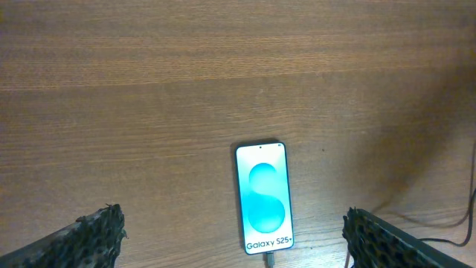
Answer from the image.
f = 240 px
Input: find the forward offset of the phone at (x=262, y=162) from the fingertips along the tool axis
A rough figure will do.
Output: 0.23 meters
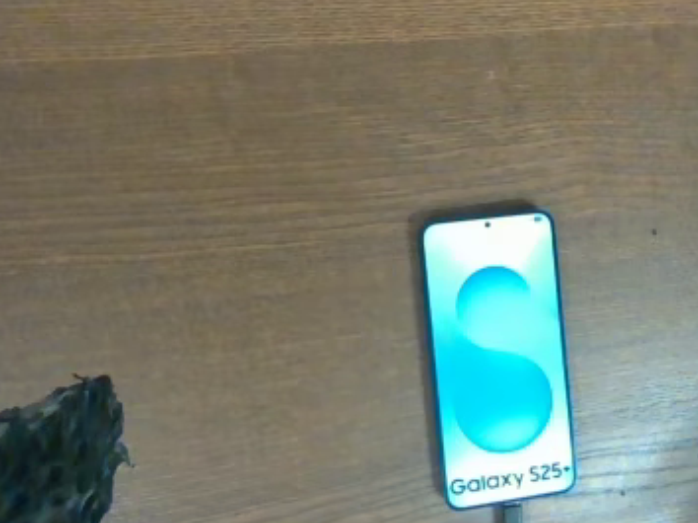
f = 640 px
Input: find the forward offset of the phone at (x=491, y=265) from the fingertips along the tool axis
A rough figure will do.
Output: 0.23 meters
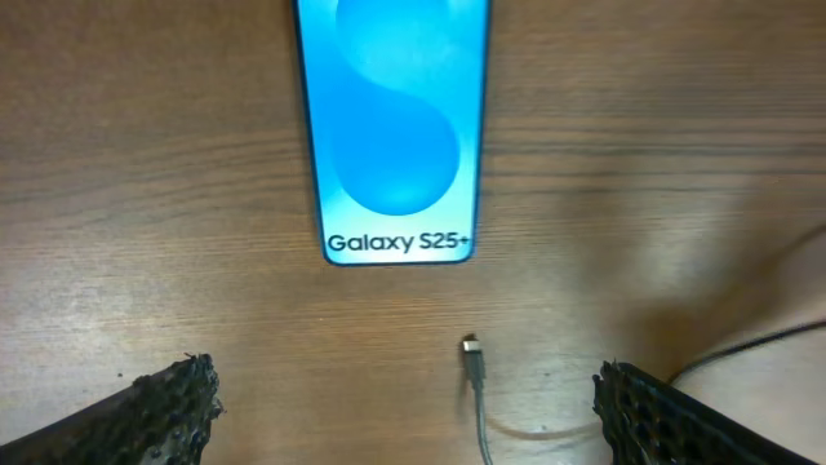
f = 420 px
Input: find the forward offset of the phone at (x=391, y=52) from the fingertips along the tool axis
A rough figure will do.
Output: 0.11 meters
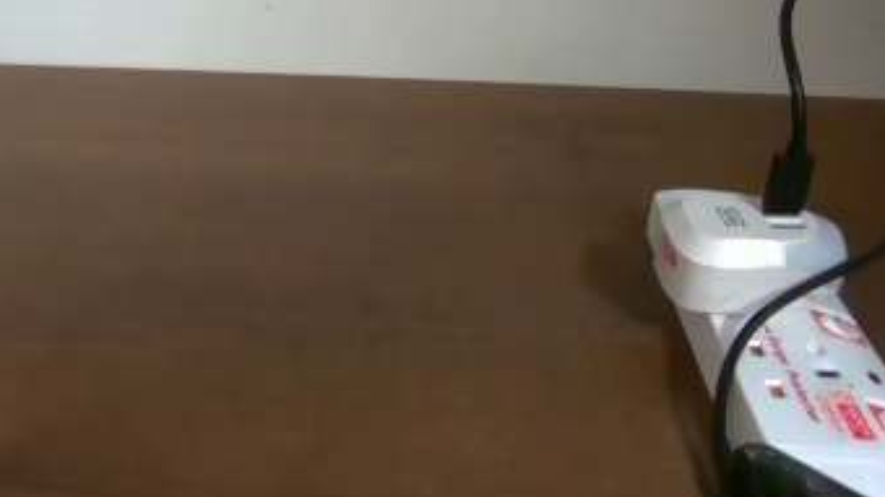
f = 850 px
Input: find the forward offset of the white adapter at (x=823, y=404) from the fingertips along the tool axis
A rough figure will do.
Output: 0.17 meters
